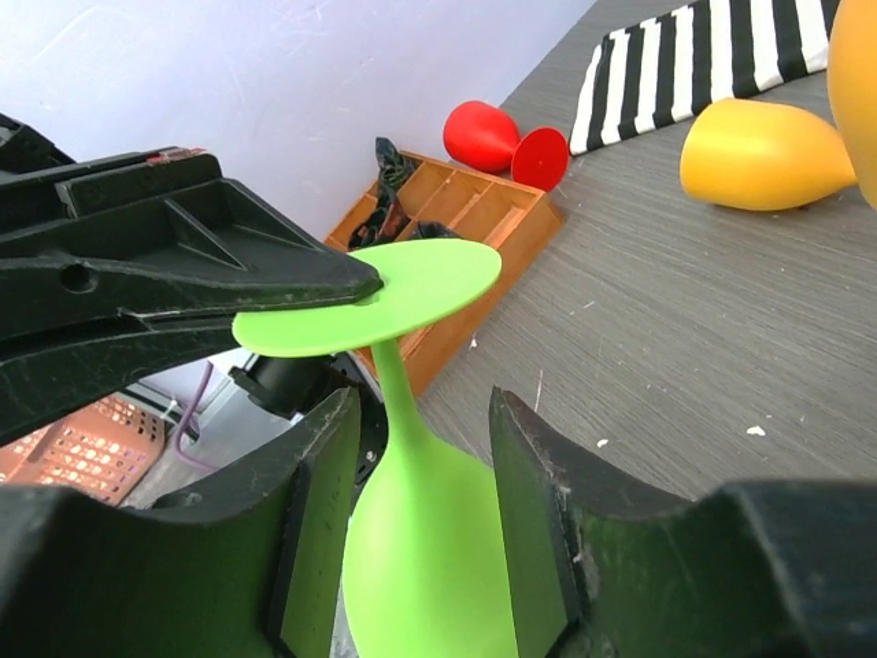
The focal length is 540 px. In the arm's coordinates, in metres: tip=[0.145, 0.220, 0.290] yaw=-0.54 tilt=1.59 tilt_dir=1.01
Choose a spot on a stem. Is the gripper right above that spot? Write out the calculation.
Stem: at (406, 424)
Spot straight below the gripper: (423, 399)
Offset right in the image ≈ -0.015 m
Offset up in the image ≈ 0.004 m
Image right, in the arm's axes = (cos(yaw), sin(yaw)) = (cos(-0.54), sin(-0.54)) = (0.858, -0.514)
Image up, in the arm's axes = (-sin(yaw), cos(yaw)) = (0.514, 0.858)
Move = offset right × image right + offset up × image up = -0.015 × (0.858, -0.514) + 0.004 × (0.514, 0.858) = (-0.011, 0.011) m
Goal = tip + move = (0.145, 0.220) + (-0.011, 0.011) = (0.134, 0.231) m
Distance to move = √((-0.011)² + 0.011²) = 0.016 m
Lined up (within 0.02 m)? 0.016 < 0.02, so yes
